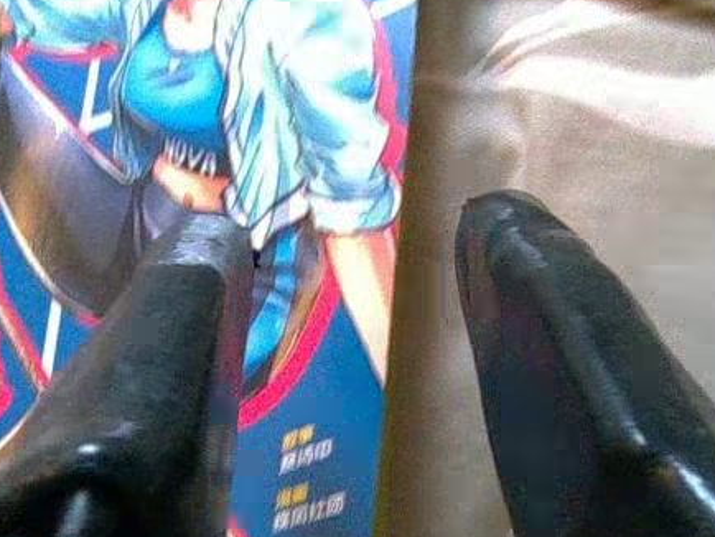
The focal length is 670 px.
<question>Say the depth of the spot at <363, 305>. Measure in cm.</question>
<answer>12</answer>
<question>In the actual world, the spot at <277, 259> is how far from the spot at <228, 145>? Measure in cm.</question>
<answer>3</answer>
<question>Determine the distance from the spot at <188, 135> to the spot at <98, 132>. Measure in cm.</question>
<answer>2</answer>
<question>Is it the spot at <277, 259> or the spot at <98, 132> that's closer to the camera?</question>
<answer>spot at <277, 259></answer>
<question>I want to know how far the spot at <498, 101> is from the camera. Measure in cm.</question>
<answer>15</answer>
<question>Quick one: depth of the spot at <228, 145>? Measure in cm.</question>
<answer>14</answer>
